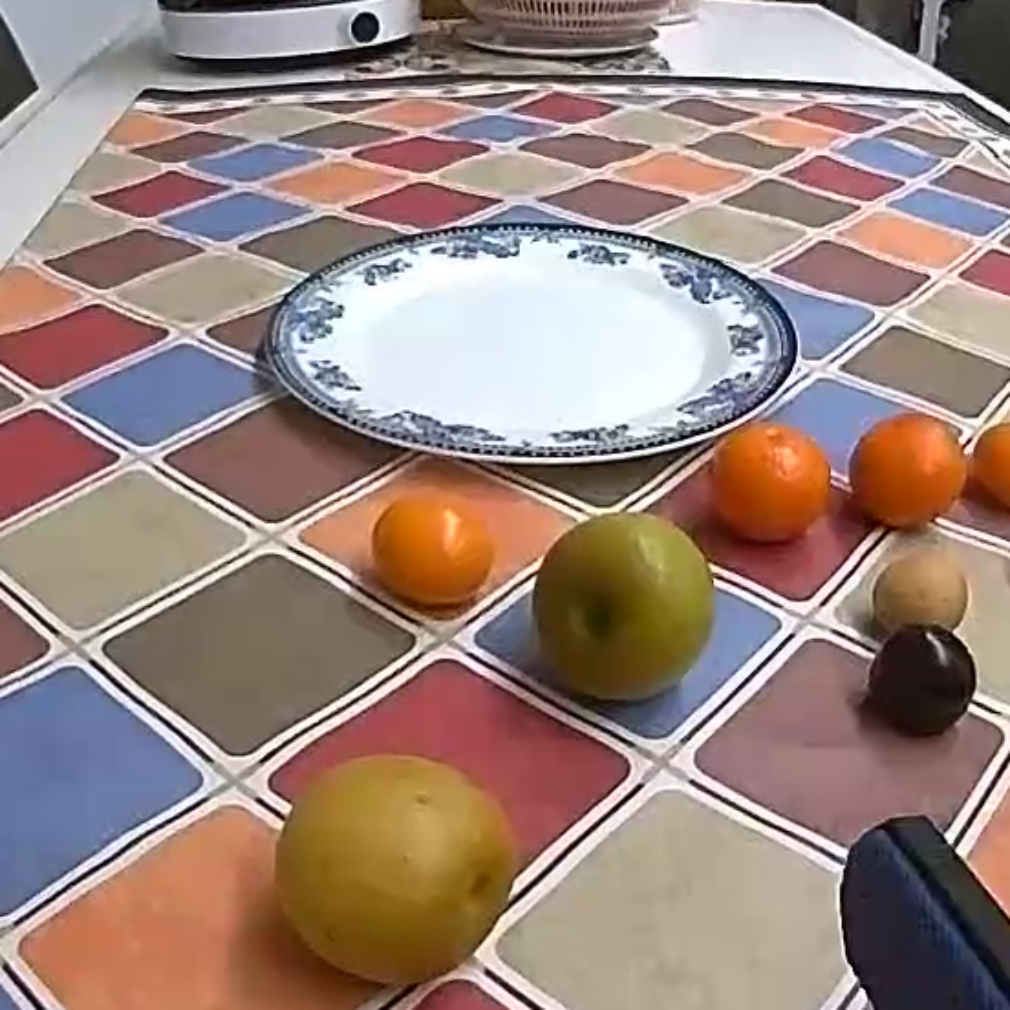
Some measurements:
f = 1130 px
### what move in the camera's directions, left/right, up/down and forward/back, gets the plate at <487, 341> to where the green apple at <621, 595> is?
a) right by 1.4 cm, up by 9.1 cm, back by 19.6 cm
b) right by 1.4 cm, down by 9.1 cm, back by 19.6 cm
b) right by 1.4 cm, down by 9.1 cm, back by 19.6 cm

### Is the 2.2 cm finger gap wide enough to fit the green apple?
a) No
b) Yes
a) No

